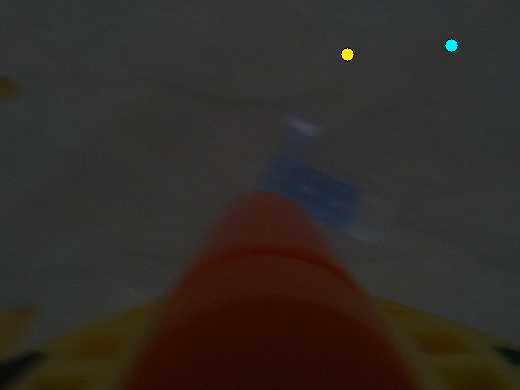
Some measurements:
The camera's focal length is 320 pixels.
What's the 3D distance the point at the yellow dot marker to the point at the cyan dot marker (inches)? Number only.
3.9

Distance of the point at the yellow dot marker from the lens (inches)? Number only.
12.9

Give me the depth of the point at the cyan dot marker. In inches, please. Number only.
12.2

